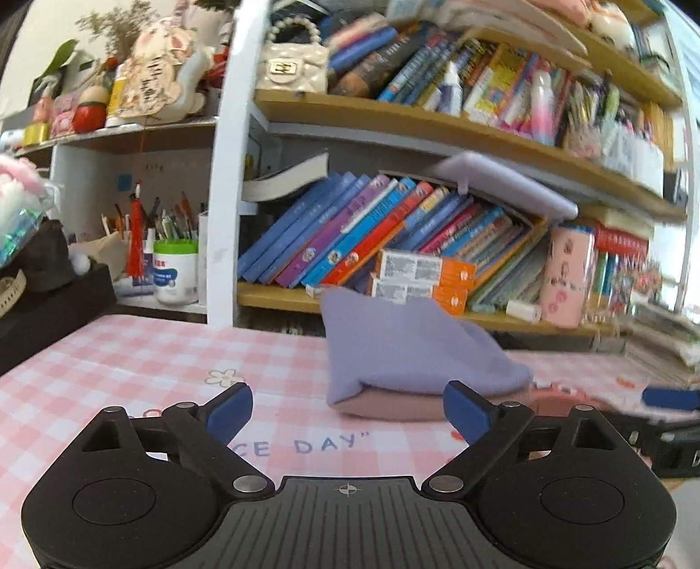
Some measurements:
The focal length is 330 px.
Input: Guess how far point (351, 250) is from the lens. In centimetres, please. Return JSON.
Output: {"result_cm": 51.8}
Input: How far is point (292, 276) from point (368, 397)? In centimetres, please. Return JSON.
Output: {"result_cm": 30.0}
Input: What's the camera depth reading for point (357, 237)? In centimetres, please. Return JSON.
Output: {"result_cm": 51.4}
